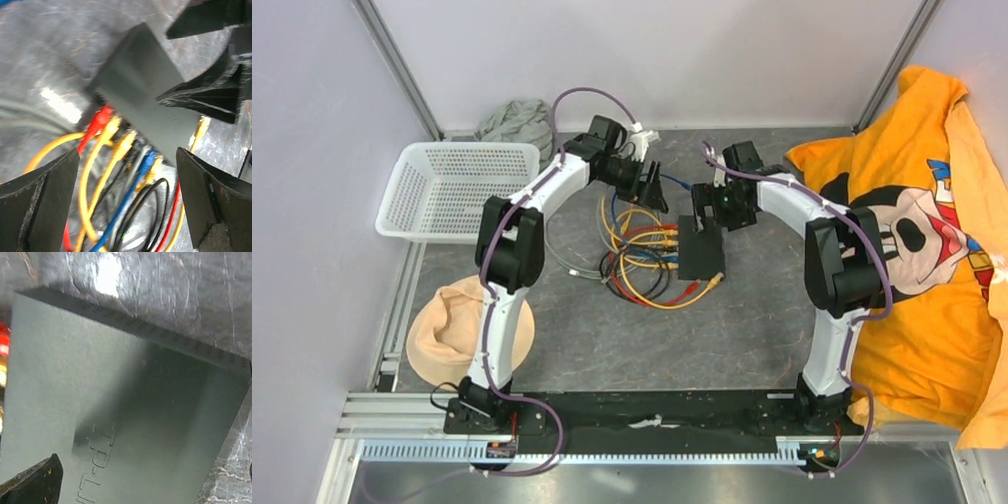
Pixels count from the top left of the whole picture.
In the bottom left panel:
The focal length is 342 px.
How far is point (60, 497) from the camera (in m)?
0.175
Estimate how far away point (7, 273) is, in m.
0.159
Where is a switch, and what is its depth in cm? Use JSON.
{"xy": [119, 444], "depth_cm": 15.3}
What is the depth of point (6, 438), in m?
0.165
